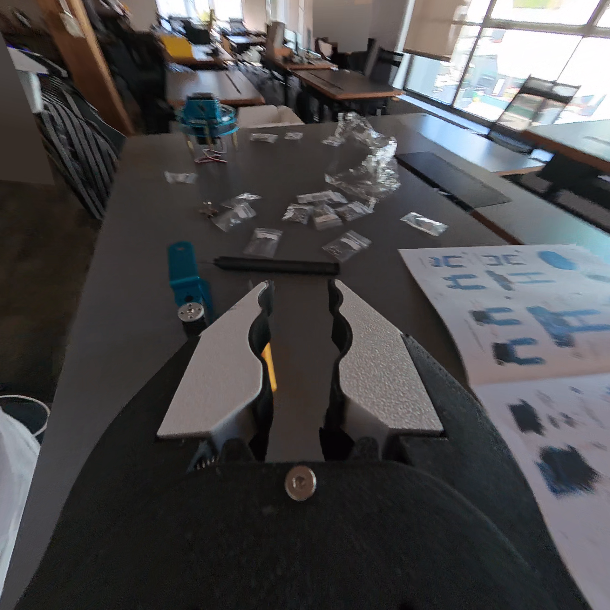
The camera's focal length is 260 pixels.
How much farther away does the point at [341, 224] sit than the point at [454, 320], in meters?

0.13 m

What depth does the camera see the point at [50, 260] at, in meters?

1.85 m

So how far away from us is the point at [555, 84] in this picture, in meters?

1.84 m

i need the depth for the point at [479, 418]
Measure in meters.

0.07 m

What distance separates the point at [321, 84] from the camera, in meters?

2.58 m

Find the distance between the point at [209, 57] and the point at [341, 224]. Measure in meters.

4.13 m

